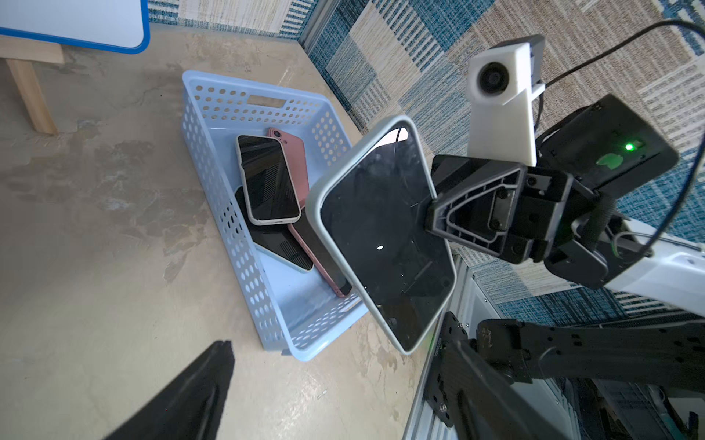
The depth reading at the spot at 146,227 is 10.7 inches.
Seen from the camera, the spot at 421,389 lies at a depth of 16.3 inches.
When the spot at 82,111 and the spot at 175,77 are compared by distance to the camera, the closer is the spot at 82,111.
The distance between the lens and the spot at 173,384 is 2.9 inches.
